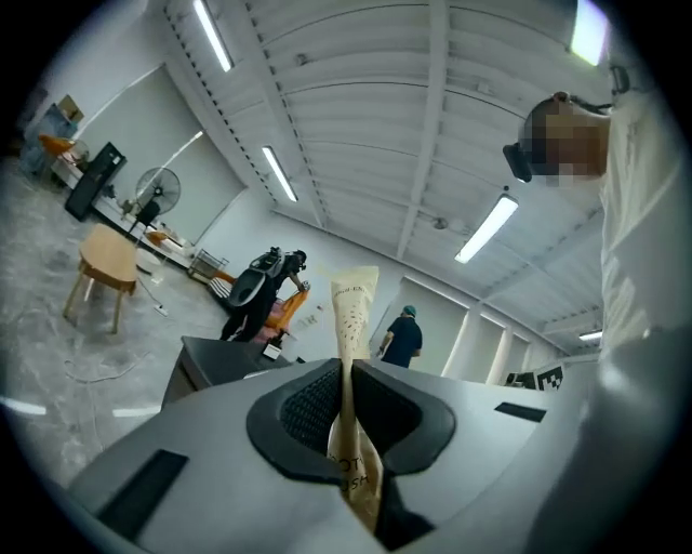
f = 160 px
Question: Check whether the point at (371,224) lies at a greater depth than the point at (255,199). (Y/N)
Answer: N

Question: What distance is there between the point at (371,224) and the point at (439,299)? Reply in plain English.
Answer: The point at (371,224) and the point at (439,299) are 2.16 meters apart.

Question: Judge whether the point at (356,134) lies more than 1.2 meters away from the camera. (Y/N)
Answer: Y

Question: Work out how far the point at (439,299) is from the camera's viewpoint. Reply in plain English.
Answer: The camera sees the point at (439,299) at a depth of 3.19 meters.

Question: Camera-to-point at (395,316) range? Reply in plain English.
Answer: Relative to the camera, the point at (395,316) sits at a depth of 3.21 meters.

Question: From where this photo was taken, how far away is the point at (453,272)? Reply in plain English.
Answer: Judging by eye, the point at (453,272) is 2.97 meters from the camera.

